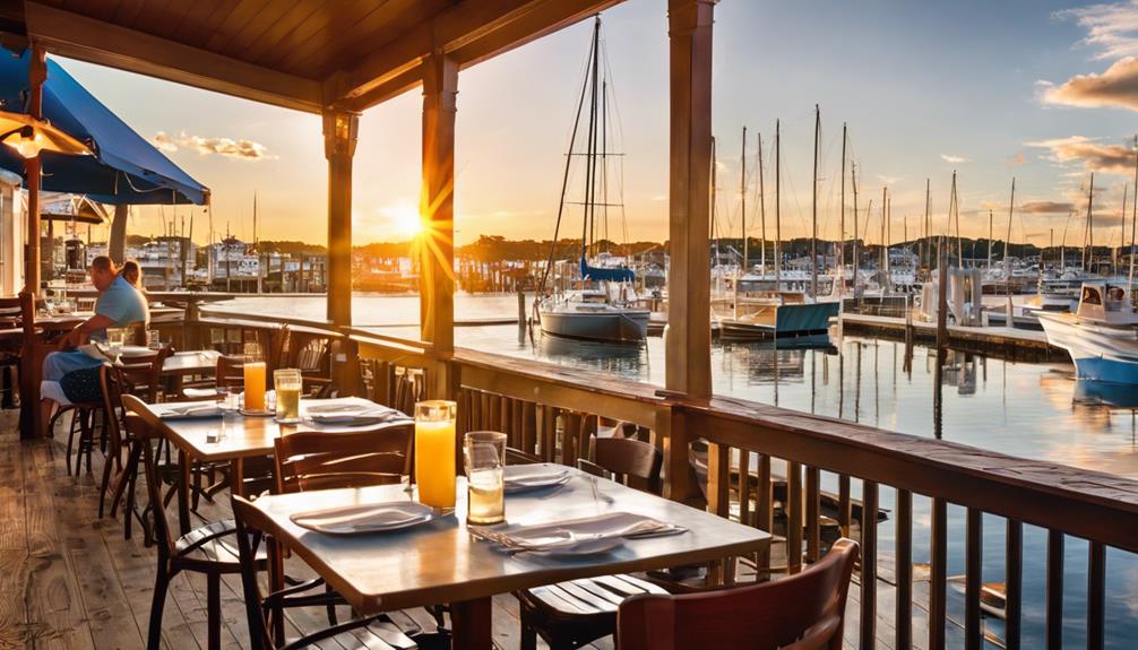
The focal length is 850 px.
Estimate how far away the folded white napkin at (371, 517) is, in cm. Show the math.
Endpoints: (296, 525), (435, 513)
Physical span ≈ 29.5 cm
Span in pixels = √((435 − 296)² + (525 − 513)²) = 140 px
Distance = focal length × physical span ÷ span in pixels = 850 × 29.5 ÷ 140 = 179.1 cm
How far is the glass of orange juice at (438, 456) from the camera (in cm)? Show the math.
Endpoints: (437, 400), (437, 512)
Physical span ≈ 25.6 cm
Span in pixels = 512 − 400 = 112 px
Distance = focal length × physical span ÷ span in pixels = 850 × 25.6 ÷ 112 = 194.3 cm
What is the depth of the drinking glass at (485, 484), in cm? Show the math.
Endpoints: (485, 431), (485, 524)
Physical span ≈ 20.0 cm
Span in pixels = 524 − 431 = 93 px
Distance = focal length × physical span ÷ span in pixels = 850 × 20.0 ÷ 93 = 182.8 cm
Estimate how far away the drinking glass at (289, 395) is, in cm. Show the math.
Endpoints: (288, 368), (288, 423)
Physical span ≈ 21.1 cm
Span in pixels = 423 − 368 = 55 px
Distance = focal length × physical span ÷ span in pixels = 850 × 21.1 ÷ 55 = 326.1 cm
